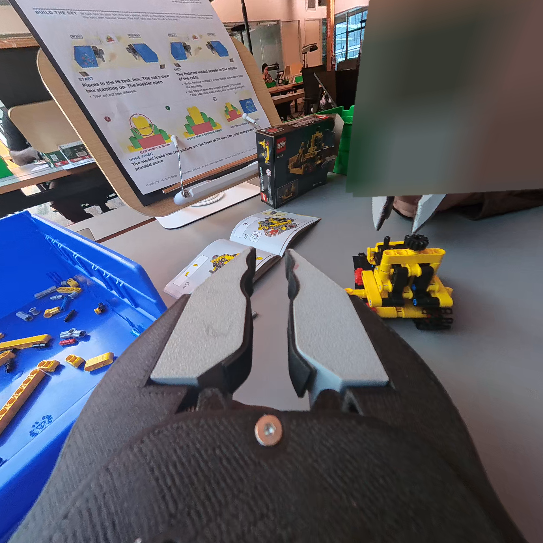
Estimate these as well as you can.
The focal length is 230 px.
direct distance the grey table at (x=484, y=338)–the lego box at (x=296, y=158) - 35.3 centimetres
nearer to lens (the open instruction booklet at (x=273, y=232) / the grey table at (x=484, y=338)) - The grey table
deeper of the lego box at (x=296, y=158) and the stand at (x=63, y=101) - The lego box
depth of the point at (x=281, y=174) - 39.1 centimetres
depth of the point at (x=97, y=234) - 46.0 centimetres
